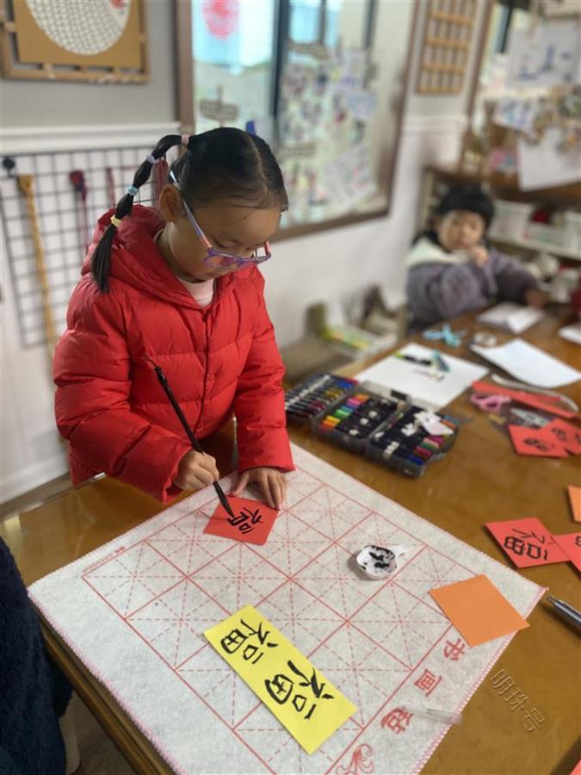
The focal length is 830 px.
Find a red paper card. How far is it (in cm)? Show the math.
Location: (527, 542)
Opposite edges: (486, 524), (567, 559)
Apparent size = sqrt((567 - 486)^2 + (559 - 524)^2) = 88 px
Real size: about 11.6 cm
Depth = focal length * real size / apparent size = 830 * 11.6 / 88 = 109.4 cm
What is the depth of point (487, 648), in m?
0.939
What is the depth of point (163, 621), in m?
0.927
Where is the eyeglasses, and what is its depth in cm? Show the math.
Location: (219, 254)
Opposite edges: (169, 176), (247, 264)
Apparent size = sqrt((247 - 169)^2 + (264 - 176)^2) = 118 px
Real size: about 14.6 cm
Depth = focal length * real size / apparent size = 830 * 14.6 / 118 = 102.7 cm
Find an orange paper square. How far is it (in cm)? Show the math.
Location: (478, 610)
Opposite edges: (430, 589), (523, 629)
Apparent size = sqrt((523 - 430)^2 + (629 - 589)^2) = 101 px
Real size: about 11.9 cm
Depth = focal length * real size / apparent size = 830 * 11.9 / 101 = 97.8 cm
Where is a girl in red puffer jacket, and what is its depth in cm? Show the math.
Location: (178, 326)
Opposite edges: (152, 494), (214, 130)
Apparent size = sqrt((214 - 152)^2 + (494 - 130)^2) = 369 px
Real size: about 47.8 cm
Depth = focal length * real size / apparent size = 830 * 47.8 / 369 = 107.5 cm
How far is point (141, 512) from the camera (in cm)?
108.5
